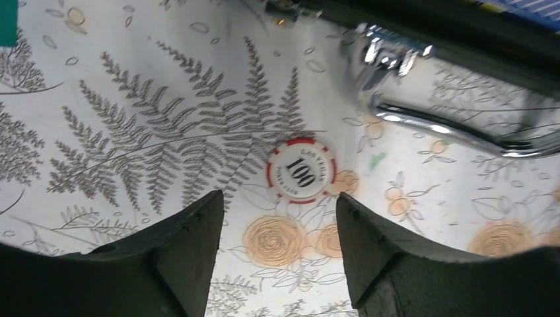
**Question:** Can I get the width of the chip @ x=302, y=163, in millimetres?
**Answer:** 39 mm.

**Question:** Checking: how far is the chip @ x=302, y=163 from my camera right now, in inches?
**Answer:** 6.4 in.

